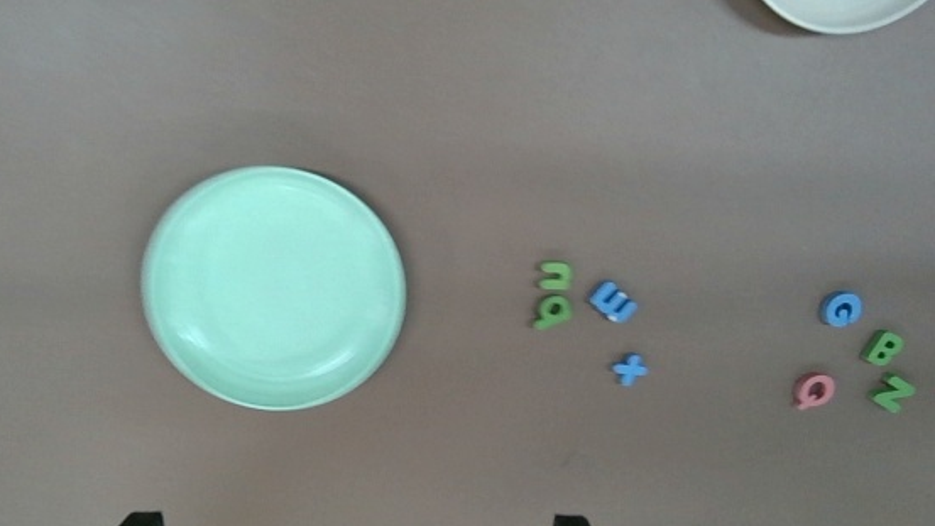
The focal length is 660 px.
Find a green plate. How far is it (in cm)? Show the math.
Position in the image: (271, 271)
Endpoints: (142, 289), (404, 289)
Size in pixels = 404 - 142 = 262 px
True size ≈ 20.3 cm
Distance from the camera = focal length * true size / size in pixels = 660 * 20.3 / 262 = 51.1 cm
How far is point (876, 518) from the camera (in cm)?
66.5
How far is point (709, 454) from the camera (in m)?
0.624
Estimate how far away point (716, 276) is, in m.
0.569
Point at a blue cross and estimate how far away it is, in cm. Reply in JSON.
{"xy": [628, 367], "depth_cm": 58.3}
